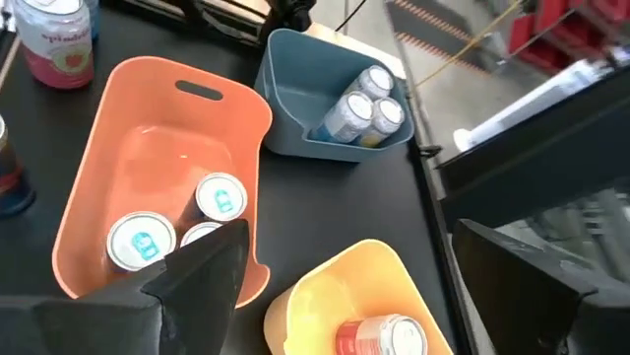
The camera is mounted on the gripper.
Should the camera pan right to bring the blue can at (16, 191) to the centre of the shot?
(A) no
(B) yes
A
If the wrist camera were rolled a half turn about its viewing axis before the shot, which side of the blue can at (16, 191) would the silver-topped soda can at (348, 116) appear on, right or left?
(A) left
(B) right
A
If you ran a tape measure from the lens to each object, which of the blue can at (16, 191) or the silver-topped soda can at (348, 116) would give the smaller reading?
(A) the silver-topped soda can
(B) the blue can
B
